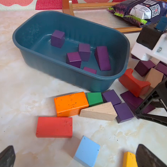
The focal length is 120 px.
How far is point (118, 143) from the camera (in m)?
0.210
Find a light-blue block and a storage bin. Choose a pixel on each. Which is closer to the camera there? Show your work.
Light-blue block: pixel (87, 151), depth ≈ 17.2 cm
Storage bin: pixel (45, 66), depth ≈ 25.1 cm
Depths: 17.2 < 25.1
Answer: light-blue block
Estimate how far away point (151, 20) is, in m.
0.380
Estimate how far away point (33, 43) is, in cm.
32.2
